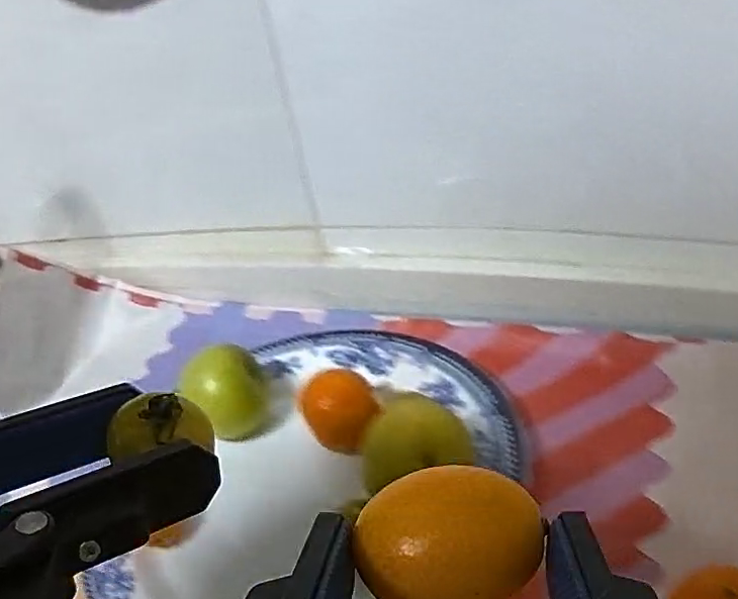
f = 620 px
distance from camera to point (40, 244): 0.520 m
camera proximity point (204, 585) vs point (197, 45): point (204, 585)
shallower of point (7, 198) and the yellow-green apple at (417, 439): the yellow-green apple at (417, 439)
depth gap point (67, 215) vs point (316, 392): 0.194 m
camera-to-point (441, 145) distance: 0.319 m
